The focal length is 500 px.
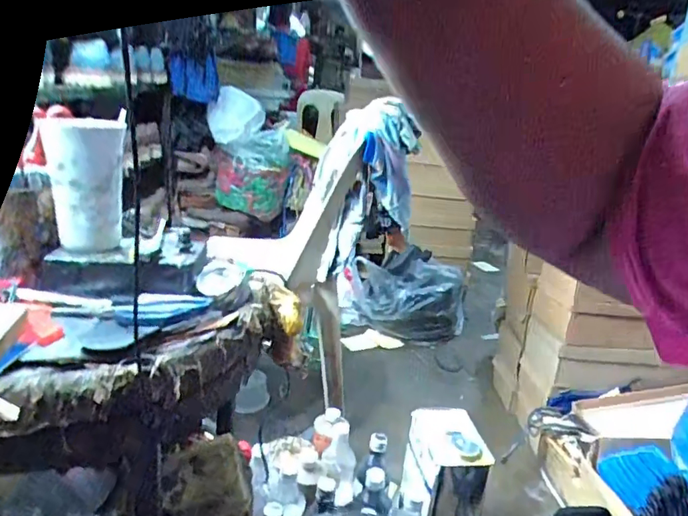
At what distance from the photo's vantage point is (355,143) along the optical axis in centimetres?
100.3

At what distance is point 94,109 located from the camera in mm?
1361

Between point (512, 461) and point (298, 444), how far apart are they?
49.2 cm

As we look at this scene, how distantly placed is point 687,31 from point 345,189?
2008 mm

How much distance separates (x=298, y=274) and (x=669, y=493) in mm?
735

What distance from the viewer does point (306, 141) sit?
2131mm

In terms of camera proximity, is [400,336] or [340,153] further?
[400,336]

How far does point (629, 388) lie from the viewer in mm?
1127

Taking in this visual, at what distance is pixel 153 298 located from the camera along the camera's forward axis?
0.518 m

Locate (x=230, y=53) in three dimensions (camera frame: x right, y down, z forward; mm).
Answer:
(-552, -994, 2455)

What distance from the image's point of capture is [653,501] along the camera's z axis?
0.744m

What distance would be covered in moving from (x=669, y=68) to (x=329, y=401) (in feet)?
7.634

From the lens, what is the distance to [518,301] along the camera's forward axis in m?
1.322

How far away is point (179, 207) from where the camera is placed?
6.068 feet

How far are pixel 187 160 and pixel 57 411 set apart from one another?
1522 millimetres

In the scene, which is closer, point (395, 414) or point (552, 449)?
point (552, 449)

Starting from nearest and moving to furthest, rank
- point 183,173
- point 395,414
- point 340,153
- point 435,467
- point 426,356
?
point 435,467
point 340,153
point 395,414
point 426,356
point 183,173

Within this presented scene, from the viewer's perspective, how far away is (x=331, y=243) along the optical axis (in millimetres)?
1074

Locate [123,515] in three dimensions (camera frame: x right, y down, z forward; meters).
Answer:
(-0.224, 0.261, 0.513)

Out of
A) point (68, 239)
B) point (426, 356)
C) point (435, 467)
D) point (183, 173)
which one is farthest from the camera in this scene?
point (183, 173)

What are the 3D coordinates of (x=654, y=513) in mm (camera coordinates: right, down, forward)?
(458, 377, 744)

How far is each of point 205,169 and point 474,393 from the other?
3.836ft
